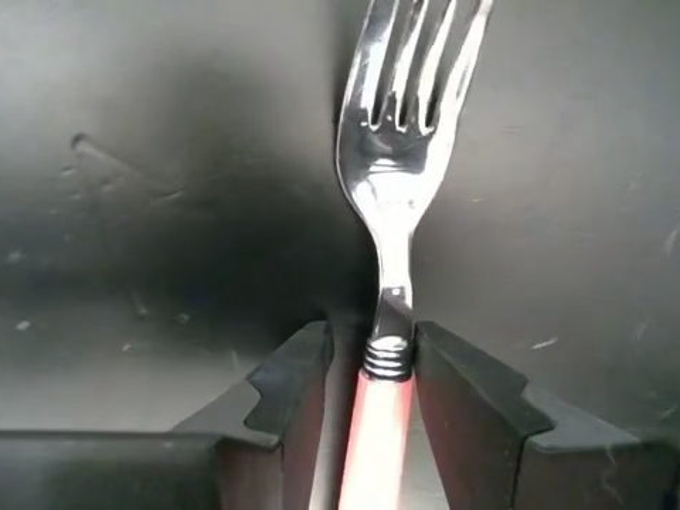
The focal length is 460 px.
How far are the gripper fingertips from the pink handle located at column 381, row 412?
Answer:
0.8in.
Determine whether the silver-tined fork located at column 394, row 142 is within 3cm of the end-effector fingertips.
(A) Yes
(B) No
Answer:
B
